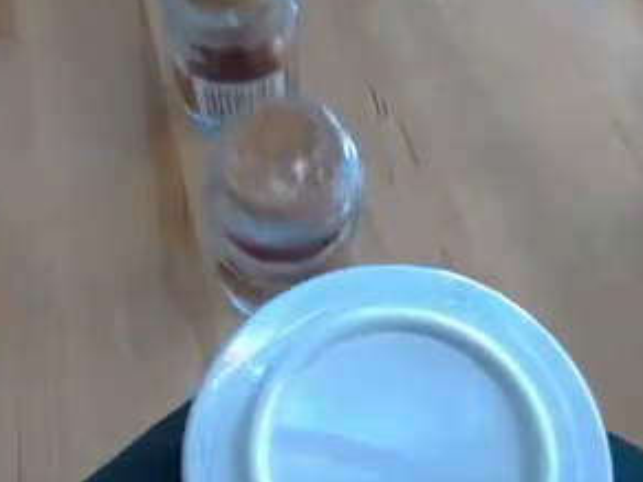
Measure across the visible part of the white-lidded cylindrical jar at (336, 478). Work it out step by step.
Physical size ≈ 4.5 cm
Endpoints: (181, 478), (613, 478)
Apparent size = 613 - 181 = 432 px
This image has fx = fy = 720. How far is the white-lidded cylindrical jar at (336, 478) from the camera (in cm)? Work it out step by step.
Distance from the camera = focal length × physical size / apparent size = 720 × 4.5 / 432 = 7.5 cm
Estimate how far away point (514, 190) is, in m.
0.238
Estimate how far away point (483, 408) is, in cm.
7.4
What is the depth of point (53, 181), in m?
0.238
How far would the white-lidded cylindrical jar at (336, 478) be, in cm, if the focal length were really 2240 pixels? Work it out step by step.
Distance from the camera = focal length × physical size / apparent size = 2240 × 4.5 / 432 = 23.3 cm
